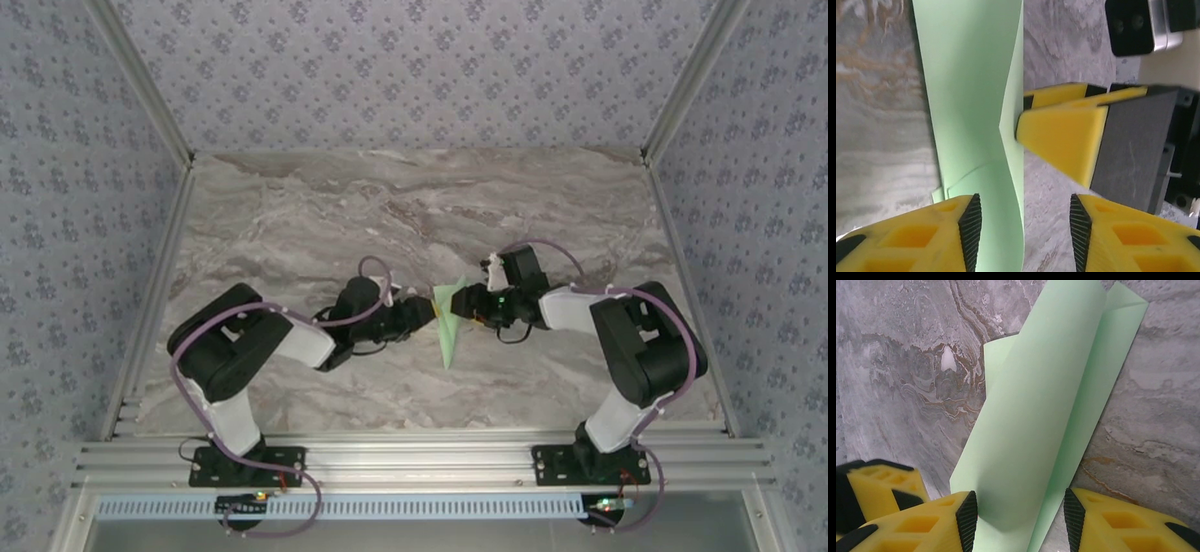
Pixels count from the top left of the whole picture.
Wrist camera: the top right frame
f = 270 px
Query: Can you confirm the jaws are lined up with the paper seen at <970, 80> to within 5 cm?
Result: yes
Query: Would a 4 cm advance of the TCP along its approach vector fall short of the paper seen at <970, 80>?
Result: yes
